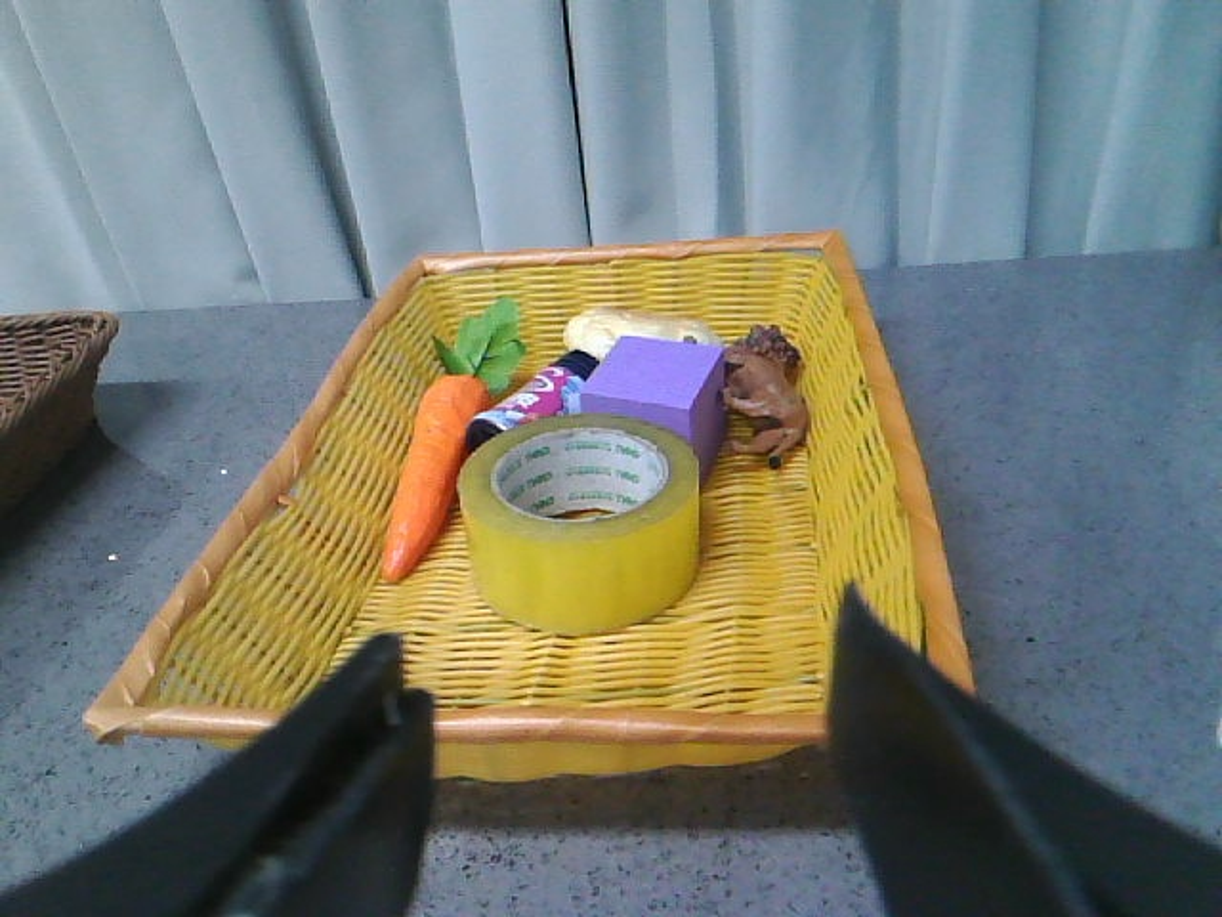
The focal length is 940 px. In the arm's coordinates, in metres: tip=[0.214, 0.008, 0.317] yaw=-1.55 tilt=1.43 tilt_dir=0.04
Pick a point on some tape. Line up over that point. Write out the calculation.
Tape: pixel (583, 526)
Where the gripper would land: below the picture
Gap right in the picture ≈ -0.032 m
Gap up in the picture ≈ 0.242 m
Picture right, in the arm's axes = (cos(yaw), sin(yaw)) = (cos(-1.55), sin(-1.55)) = (0.021, -1.000)
Picture up, in the arm's axes = (-sin(yaw), cos(yaw)) = (1.000, 0.021)
Move = gap right × picture right + gap up × picture up = -0.032 × (0.021, -1.000) + 0.242 × (1.000, 0.021) = (0.241, 0.037) m
New position = tip + move = (0.214, 0.008) + (0.241, 0.037) = (0.455, 0.045) m
Length of the move = √(0.241² + 0.037²) = 0.244 m
Lined up to begin with (within 0.02 m)? 0.244 ≥ 0.02, so no
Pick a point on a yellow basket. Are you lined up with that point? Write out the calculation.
Yellow basket: pixel (289, 602)
Where the gripper would land: below the picture
Gap right in the picture ≈ -0.160 m
Gap up in the picture ≈ 0.231 m
Picture right, in the arm's axes = (cos(yaw), sin(yaw)) = (cos(-1.55), sin(-1.55)) = (0.021, -1.000)
Picture up, in the arm's axes = (-sin(yaw), cos(yaw)) = (1.000, 0.021)
Move = gap right × picture right + gap up × picture up = -0.160 × (0.021, -1.000) + 0.231 × (1.000, 0.021) = (0.228, 0.165) m
New position = tip + move = (0.214, 0.008) + (0.228, 0.165) = (0.442, 0.173) m
Length of the move = √(0.228² + 0.165²) = 0.281 m
Lined up (within 0.02 m)? 0.281 ≥ 0.02, so no
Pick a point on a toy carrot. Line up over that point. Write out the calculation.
Toy carrot: pixel (430, 469)
Where the gripper would land: below the picture
Gap right in the picture ≈ -0.117 m
Gap up in the picture ≈ 0.336 m
Picture right, in the arm's axes = (cos(yaw), sin(yaw)) = (cos(-1.55), sin(-1.55)) = (0.021, -1.000)
Picture up, in the arm's axes = (-sin(yaw), cos(yaw)) = (1.000, 0.021)
Move = gap right × picture right + gap up × picture up = -0.117 × (0.021, -1.000) + 0.336 × (1.000, 0.021) = (0.334, 0.124) m
New position = tip + move = (0.214, 0.008) + (0.334, 0.124) = (0.548, 0.132) m
Length of the move = √(0.334² + 0.124²) = 0.356 m
Lined up to begin with (within 0.02 m)? 0.356 ≥ 0.02, so no
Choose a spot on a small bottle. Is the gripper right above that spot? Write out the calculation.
Small bottle: pixel (526, 405)
Where the gripper would land: below the picture
Gap right in the picture ≈ -0.066 m
Gap up in the picture ≈ 0.360 m
Picture right, in the arm's axes = (cos(yaw), sin(yaw)) = (cos(-1.55), sin(-1.55)) = (0.021, -1.000)
Picture up, in the arm's axes = (-sin(yaw), cos(yaw)) = (1.000, 0.021)
Move = gap right × picture right + gap up × picture up = -0.066 × (0.021, -1.000) + 0.360 × (1.000, 0.021) = (0.359, 0.074) m
New position = tip + move = (0.214, 0.008) + (0.359, 0.074) = (0.573, 0.082) m
Length of the move = √(0.359² + 0.074²) = 0.367 m
Lined up (within 0.02 m)? 0.367 ≥ 0.02, so no
